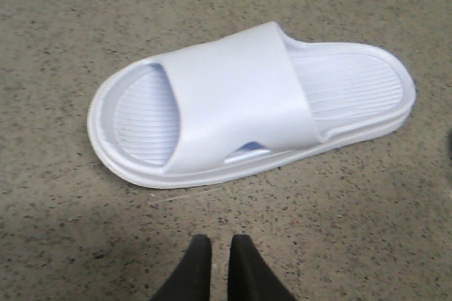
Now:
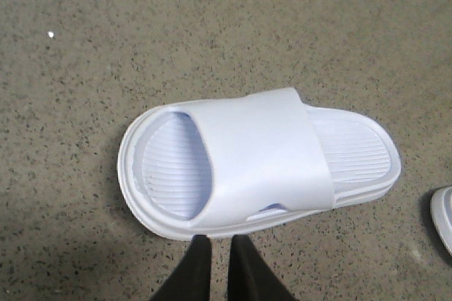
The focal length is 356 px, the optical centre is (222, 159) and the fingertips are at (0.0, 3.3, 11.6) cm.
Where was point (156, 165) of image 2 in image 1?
[130, 118]
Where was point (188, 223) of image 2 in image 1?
[160, 169]
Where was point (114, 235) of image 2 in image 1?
[97, 189]
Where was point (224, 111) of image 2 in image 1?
[196, 55]
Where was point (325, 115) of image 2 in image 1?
[325, 50]
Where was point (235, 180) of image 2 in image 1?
[204, 124]
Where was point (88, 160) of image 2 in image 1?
[72, 121]
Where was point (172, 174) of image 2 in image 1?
[149, 126]
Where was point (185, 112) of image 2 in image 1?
[157, 63]
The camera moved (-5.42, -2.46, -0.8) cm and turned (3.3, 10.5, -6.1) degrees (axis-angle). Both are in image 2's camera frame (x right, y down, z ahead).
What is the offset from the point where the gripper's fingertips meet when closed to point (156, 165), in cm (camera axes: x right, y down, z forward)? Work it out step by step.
In image 1: (130, 118)
Lens distortion: small
With the camera's turn undone = (130, 118) rotated by (-3.3, -10.5, 6.1) degrees = (61, 123)
Disparity in x = 61 - 156 = -95 px
Pixels from centre = 61 - 222 = -161 px
Depth = (focal length * move right - pixels from centre * move ahead) / disparity = (356 * (-5.42) - (-161) * (-0.8)) / (-95) = (-1929.52 - 128.8) / (-95) = -2058.32 / (-95) = 21.7 cm
Right of the camera = (x - centre x) * depth / focal length = (156 - 222) * 21.7 / 356 = -4.0 cm
Down from the camera = (y - centre y) * depth / focal length = (165 - 159) * 21.7 / 356 = 0.4 cm
Offset = (right, down, depth) - fingertips = (-4.0, 0.4, 21.7) - (0.0, 3.3, 11.6) = (-4.0, -2.9, 10.1) cm
If I closed now, would that point be between the fingertips? no
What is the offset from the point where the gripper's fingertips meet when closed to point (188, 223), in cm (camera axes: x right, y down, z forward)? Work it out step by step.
In image 1: (160, 169)
Lens distortion: small
With the camera's turn undone = (160, 169) rotated by (-3.3, -10.5, 6.1) degrees = (88, 180)
Disparity in x = 88 - 188 = -100 px
Pixels from centre = 88 - 222 = -134 px
Depth = (focal length * move right - pixels from centre * move ahead) / disparity = (356 * (-5.42) - (-134) * (-0.8)) / (-100) = (-1929.52 - 107.2) / (-100) = -2036.72 / (-100) = 20.4 cm
Right of the camera = (x - centre x) * depth / focal length = (188 - 222) * 20.4 / 356 = -1.9 cm
Down from the camera = (y - centre y) * depth / focal length = (223 - 159) * 20.4 / 356 = 3.7 cm
Offset = (right, down, depth) - fingertips = (-1.9, 3.7, 20.4) - (0.0, 3.3, 11.6) = (-1.9, 0.4, 8.8) cm
If I closed now, would that point be between the fingertips? no
